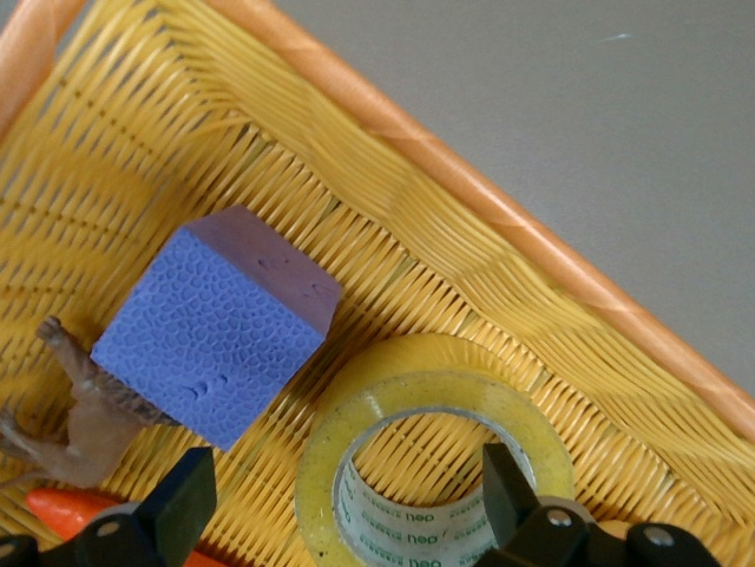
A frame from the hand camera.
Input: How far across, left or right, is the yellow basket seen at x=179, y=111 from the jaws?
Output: Left by 7.1 centimeters.
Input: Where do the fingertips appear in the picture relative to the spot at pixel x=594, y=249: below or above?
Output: Below.
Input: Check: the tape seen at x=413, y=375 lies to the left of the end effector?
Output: No.
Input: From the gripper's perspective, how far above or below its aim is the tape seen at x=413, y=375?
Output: Up by 2.5 centimeters.
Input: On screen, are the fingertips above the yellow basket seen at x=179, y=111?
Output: No.
